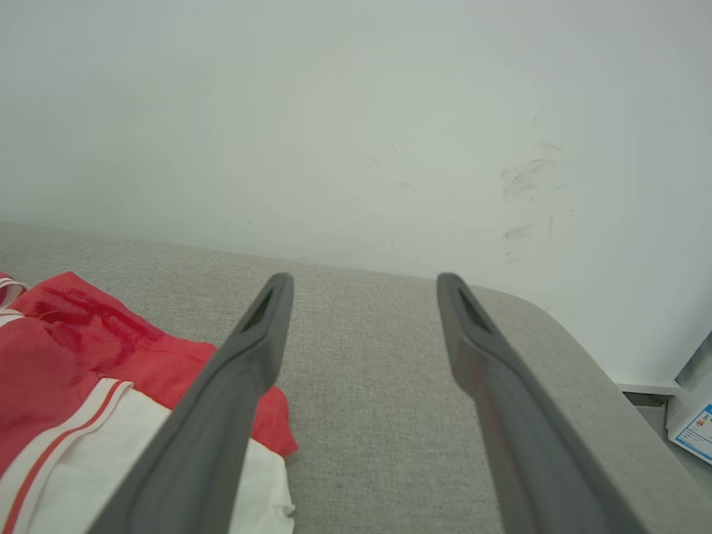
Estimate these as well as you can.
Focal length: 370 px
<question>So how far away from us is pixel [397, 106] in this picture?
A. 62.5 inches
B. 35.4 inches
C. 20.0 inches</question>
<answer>C.</answer>
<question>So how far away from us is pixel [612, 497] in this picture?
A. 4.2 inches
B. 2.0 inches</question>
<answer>B.</answer>
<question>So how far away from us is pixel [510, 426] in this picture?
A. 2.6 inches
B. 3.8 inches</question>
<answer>A.</answer>
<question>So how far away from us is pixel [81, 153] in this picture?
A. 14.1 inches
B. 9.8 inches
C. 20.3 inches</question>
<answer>C.</answer>
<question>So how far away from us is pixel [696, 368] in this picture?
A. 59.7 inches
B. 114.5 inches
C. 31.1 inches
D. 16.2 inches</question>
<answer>C.</answer>
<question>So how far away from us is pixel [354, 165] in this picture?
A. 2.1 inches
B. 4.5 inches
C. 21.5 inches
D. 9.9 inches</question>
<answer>C.</answer>
